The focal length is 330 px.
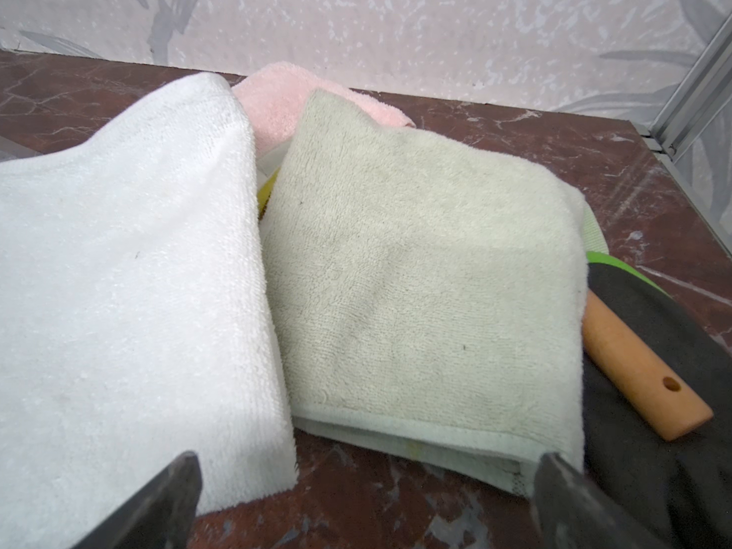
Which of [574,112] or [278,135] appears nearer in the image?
[278,135]

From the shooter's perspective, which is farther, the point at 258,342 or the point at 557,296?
the point at 557,296

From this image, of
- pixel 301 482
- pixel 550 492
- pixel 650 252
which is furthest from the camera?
pixel 650 252

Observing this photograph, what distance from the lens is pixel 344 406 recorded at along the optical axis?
14.1 cm

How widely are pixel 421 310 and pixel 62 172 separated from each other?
0.736 ft

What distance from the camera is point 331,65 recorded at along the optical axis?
406 millimetres

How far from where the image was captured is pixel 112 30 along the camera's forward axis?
0.406 m

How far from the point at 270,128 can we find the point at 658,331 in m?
0.289

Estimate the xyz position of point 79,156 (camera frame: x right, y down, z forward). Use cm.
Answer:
(-17.2, -6.6, 20.2)

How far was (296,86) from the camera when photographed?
12.02 inches

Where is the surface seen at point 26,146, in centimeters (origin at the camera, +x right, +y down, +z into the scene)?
(-28.4, -10.0, 28.2)

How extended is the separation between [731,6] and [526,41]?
0.194 metres

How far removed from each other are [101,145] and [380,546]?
0.248 meters

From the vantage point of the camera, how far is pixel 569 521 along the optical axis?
0.259ft

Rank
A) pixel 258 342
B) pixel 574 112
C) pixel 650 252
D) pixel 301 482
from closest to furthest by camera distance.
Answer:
pixel 258 342
pixel 301 482
pixel 650 252
pixel 574 112

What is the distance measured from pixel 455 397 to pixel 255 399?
79 mm

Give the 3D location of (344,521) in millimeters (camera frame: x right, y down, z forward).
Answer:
(-9, 97, 142)

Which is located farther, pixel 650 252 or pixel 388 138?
pixel 650 252

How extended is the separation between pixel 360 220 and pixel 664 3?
1.348 ft

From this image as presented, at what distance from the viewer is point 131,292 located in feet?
0.512

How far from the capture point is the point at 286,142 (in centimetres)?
25.5

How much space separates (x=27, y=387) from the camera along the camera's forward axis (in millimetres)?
143

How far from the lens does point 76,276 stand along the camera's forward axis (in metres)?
0.168
